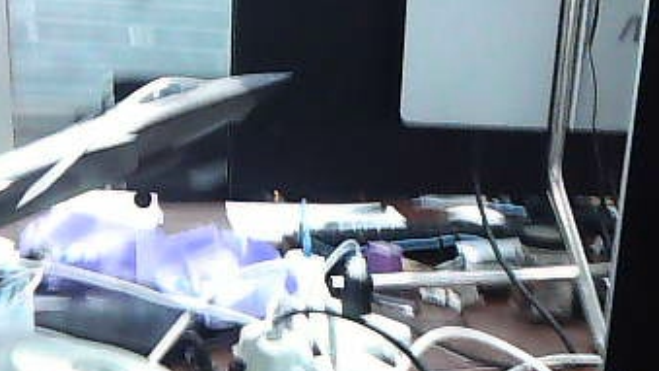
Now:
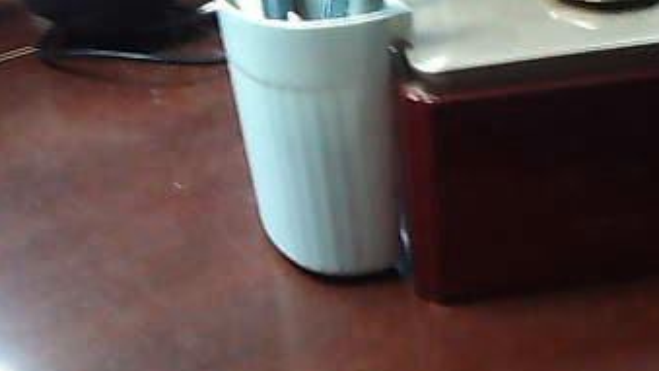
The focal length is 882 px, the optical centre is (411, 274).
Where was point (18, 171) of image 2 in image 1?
out of view
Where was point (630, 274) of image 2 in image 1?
out of view
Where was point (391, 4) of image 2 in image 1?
out of view
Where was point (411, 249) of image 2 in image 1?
out of view
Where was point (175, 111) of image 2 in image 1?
out of view
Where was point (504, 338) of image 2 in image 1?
out of view
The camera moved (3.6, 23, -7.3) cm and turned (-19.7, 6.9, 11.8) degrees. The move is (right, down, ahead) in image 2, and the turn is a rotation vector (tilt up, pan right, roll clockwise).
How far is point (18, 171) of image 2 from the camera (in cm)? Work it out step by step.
Same point in image 1: out of view, so can't triangulate
Depth ≈ 42.2 cm
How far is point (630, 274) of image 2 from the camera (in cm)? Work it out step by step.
Same point in image 1: out of view, so can't triangulate
Depth ≈ 32.0 cm
